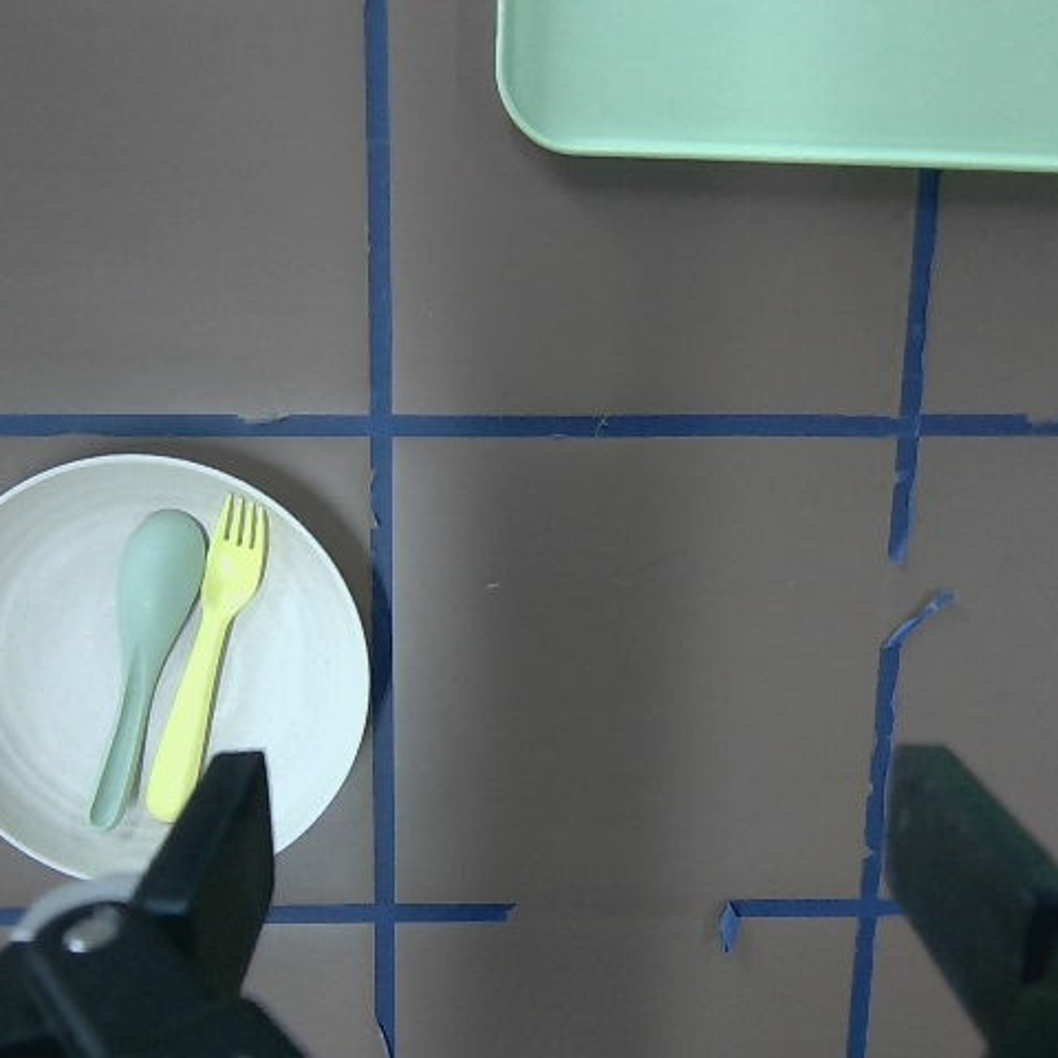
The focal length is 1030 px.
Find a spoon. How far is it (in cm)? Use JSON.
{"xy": [164, 560], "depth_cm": 45.6}
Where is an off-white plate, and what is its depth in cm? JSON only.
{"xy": [16, 638], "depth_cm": 47.0}
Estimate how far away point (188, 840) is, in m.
0.117
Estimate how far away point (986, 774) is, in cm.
49.6
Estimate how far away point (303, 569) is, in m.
0.463
